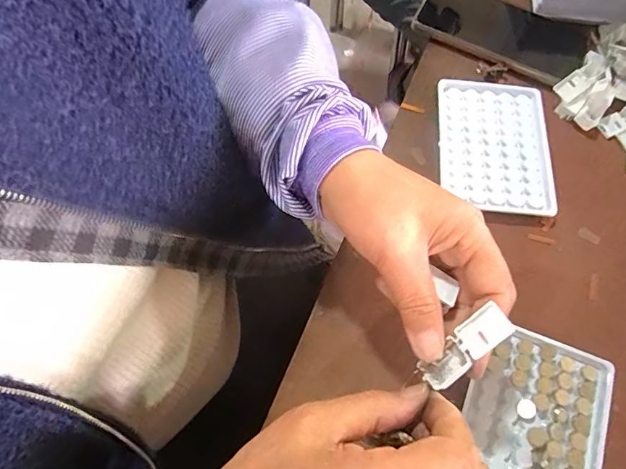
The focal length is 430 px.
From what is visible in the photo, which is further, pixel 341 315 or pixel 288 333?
pixel 288 333

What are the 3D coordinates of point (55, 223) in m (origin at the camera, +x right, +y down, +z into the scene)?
(-0.125, -0.006, 0.219)

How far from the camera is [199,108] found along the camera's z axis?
0.239 metres

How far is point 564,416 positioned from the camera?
277 mm

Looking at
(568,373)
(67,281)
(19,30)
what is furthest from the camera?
(568,373)

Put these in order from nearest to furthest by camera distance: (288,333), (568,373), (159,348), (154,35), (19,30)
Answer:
(19,30) < (154,35) < (568,373) < (159,348) < (288,333)

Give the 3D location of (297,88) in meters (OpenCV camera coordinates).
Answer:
(-0.009, -0.089, 0.260)

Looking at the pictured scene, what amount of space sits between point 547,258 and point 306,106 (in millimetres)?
229

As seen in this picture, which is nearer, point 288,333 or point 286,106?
point 286,106

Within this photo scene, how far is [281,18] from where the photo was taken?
0.279m

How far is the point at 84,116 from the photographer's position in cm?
21.0

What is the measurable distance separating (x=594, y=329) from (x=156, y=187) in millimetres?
319

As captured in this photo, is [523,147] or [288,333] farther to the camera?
[288,333]

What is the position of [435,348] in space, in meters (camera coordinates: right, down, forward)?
(0.067, 0.062, 0.227)

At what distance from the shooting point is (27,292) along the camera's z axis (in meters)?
0.221

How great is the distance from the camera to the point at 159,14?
20.9 centimetres

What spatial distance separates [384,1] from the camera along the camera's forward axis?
2.564ft

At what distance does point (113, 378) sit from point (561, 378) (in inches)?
12.29

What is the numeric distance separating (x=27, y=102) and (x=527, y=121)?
367 millimetres

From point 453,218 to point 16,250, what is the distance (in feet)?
0.695

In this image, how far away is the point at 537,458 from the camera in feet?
0.876

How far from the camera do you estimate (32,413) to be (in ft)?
0.654

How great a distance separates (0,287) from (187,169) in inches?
4.14
